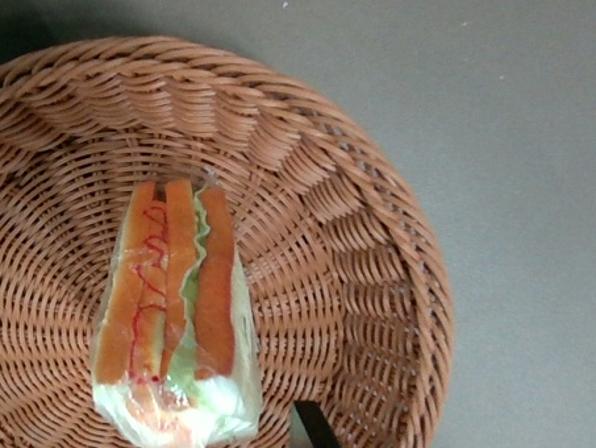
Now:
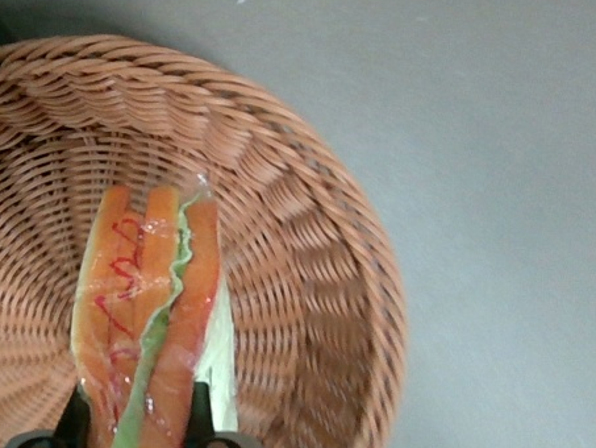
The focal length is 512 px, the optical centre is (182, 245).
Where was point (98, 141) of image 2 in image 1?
[140, 143]
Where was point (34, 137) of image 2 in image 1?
[77, 138]
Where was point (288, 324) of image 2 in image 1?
[326, 326]
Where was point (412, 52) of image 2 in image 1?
[454, 56]
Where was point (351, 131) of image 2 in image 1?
[392, 134]
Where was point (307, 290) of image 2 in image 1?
[346, 292]
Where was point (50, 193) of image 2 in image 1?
[91, 194]
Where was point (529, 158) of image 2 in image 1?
[568, 163]
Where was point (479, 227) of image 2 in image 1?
[517, 231]
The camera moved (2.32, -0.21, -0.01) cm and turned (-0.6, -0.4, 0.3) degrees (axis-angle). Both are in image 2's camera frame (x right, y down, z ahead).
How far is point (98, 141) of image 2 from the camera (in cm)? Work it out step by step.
Same point in image 1: (140, 143)
Lens distortion: small
Without the rotation = (140, 143) rotated by (0.6, 0.4, -0.3) degrees = (143, 138)
Parallax in x = 143 − 98 = 45 px
Pixels from centre = 143 − 182 = -39 px
Depth = (focal length × move right − pixels from centre × move ahead) ÷ parallax = (512 × 2.32 − (-39) × (-0.01)) ÷ 45 = (1187.84 − 0.39) ÷ 45 = 1187.45 ÷ 45 = 26.4 cm
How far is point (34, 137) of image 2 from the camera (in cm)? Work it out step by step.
Same point in image 1: (77, 138)
Lens distortion: small
Without the rotation = (77, 138) rotated by (0.6, 0.4, -0.3) degrees = (80, 133)
Parallax in x = 80 − 34 = 46 px
Pixels from centre = 80 − 182 = -102 px
Depth = (focal length × move right − pixels from centre × move ahead) ÷ parallax = (512 × 2.32 − (-102) × (-0.01)) ÷ 46 = (1187.84 − 1.02) ÷ 46 = 1186.82 ÷ 46 = 25.8 cm
